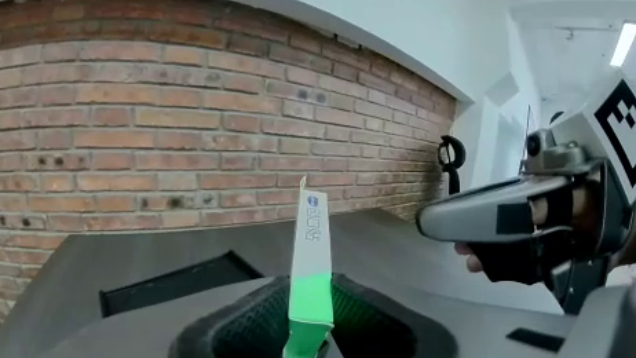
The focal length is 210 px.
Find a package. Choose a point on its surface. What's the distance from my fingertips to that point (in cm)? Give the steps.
Where the fingertips would meet: at (322, 269), depth ≈ 11.0 cm
Package: at (311, 270), depth ≈ 10.9 cm
Forward = object depth - fingertip depth = 10.9 - 11.0 = -0.1 cm
Right of the fingertips ≈ -0.6 cm
Down from the fingertips ≈ 0.0 cm
Total distance = √(forward² + right² + down²) = √((-0.1)² + (-0.6)² + 0.0²) = 0.6 cm
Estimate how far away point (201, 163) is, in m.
0.561
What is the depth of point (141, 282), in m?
0.254
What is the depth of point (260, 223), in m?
0.692
